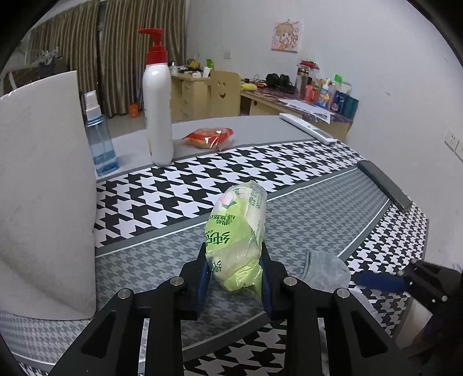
For a viewer looking at a mirror reflection of this photo, which item sits on the left-hand side, the green packet @ (235, 229) or the white remote @ (306, 127)?
Answer:
the white remote
So that the arms' paths don't cross, which object should the right-hand arm in the image handle, the white remote @ (306, 127) or the red snack packet @ (217, 138)?
Answer:
the white remote
Flicking between left and right images of a stereo camera here, which would appear to jump less: the white remote @ (306, 127) or the green packet @ (235, 229)?
Answer:
the white remote
If the two were slid sideways, each keeping its distance from the camera, until they overlapped in the picture, which of the red snack packet @ (217, 138) or the white remote @ (306, 127) would be on top?
Answer:
the red snack packet
If depth is the z coordinate along the optical axis, pointing away from the lens, is the depth of the green packet @ (235, 229) lower than that of the red snack packet @ (217, 138)?
Answer:
yes
